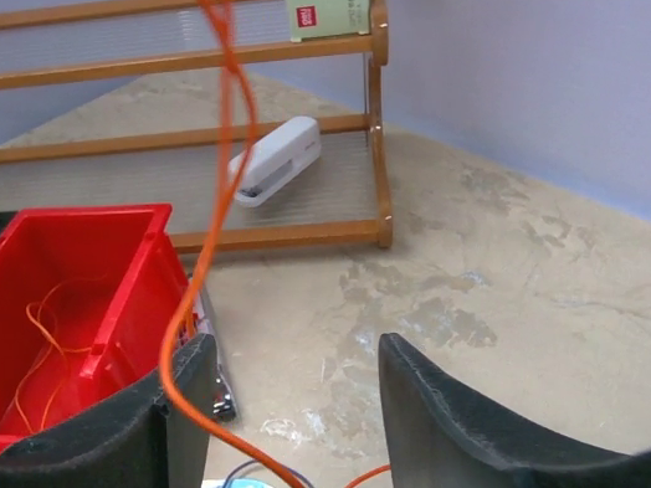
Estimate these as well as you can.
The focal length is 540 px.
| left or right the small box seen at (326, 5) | Right |
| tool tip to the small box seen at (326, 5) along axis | 28.4 cm |
